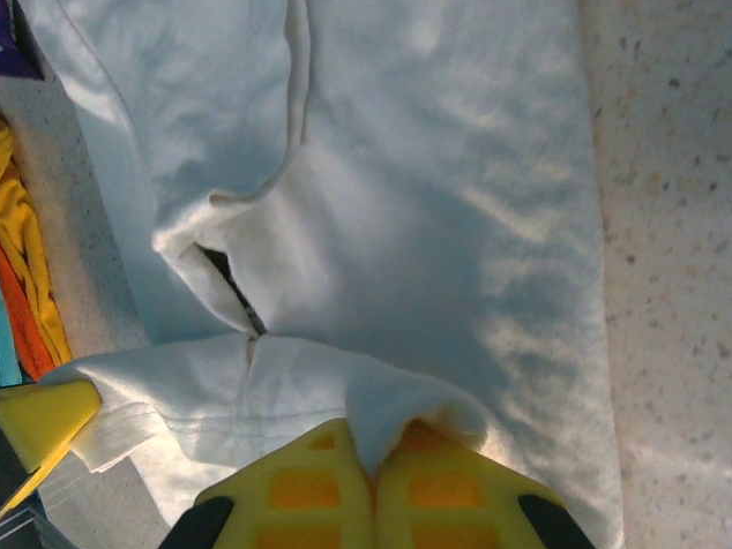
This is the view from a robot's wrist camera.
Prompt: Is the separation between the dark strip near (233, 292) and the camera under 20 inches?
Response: yes

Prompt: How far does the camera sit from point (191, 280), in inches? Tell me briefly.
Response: I'd say 8.4 inches.

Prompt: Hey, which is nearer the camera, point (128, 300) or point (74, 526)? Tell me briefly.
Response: The closer one is point (128, 300).

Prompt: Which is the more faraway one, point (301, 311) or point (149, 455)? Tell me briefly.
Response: Point (149, 455) lies farther out.

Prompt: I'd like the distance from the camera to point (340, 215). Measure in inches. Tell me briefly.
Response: Somewhere near 6.7 inches.

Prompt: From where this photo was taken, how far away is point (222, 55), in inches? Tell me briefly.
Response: That's 7.3 inches.

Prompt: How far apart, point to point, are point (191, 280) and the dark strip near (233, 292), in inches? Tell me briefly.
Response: About 0.8 inches apart.

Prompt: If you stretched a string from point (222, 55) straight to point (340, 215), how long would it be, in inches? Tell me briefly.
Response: It comes to 3.3 inches.

